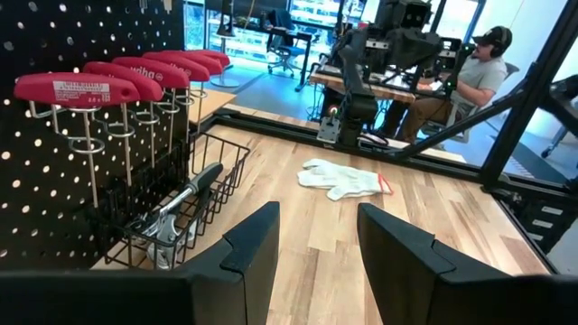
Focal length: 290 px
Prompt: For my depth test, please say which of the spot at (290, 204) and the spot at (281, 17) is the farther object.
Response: The spot at (281, 17)

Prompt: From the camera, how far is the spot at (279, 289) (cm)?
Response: 36.7 cm

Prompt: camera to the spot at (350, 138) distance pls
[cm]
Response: 74.3 cm

